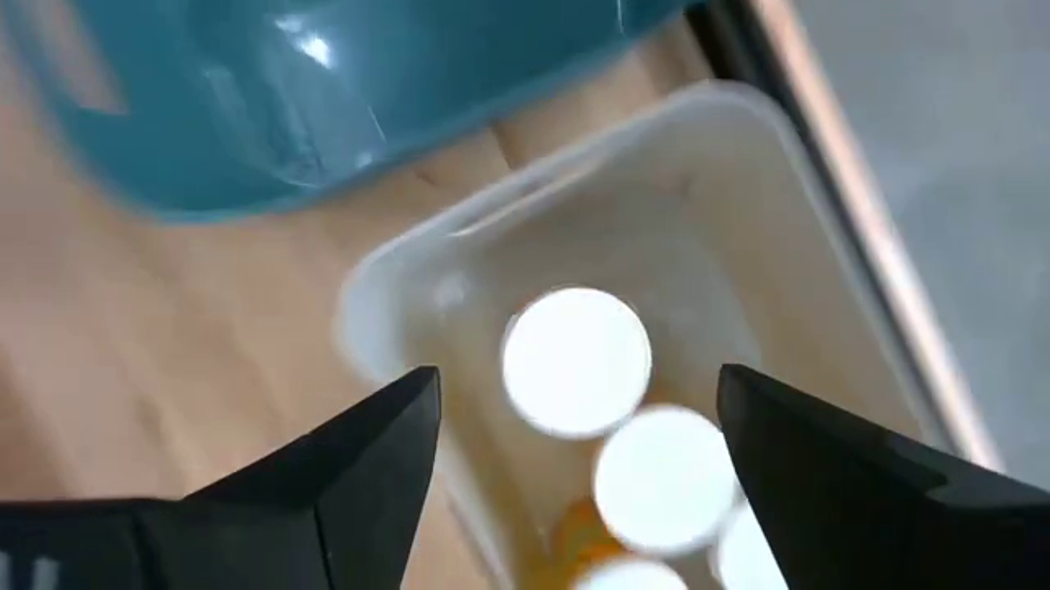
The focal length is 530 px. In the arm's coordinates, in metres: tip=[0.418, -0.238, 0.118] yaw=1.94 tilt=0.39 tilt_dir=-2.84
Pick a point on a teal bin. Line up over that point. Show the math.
Teal bin: at (328, 82)
Spot straight below the gripper: (566, 362)
Offset right in the image: about -0.092 m
Offset up in the image: about 0.106 m
Image right, in the arm's axes = (cos(yaw), sin(yaw)) = (cos(1.94), sin(1.94)) = (-0.361, 0.933)
Image up, in the arm's axes = (-sin(yaw), cos(yaw)) = (-0.933, -0.361)
Move = offset right * image right + offset up * image up = -0.092 * (-0.361, 0.933) + 0.106 * (-0.933, -0.361) = (-0.066, -0.124) m
Target = tip + move = (0.418, -0.238) + (-0.066, -0.124) = (0.352, -0.362) m
Distance to move = sqrt((-0.066)^2 + (-0.124)^2) = 0.140 m
Lined up already (within 0.02 m)? 0.140 >= 0.02, so no
